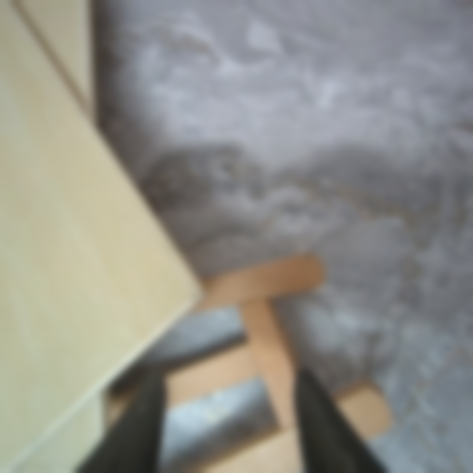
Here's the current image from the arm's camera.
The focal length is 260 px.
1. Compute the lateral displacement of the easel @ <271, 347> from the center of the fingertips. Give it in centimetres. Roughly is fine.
2 cm to the right
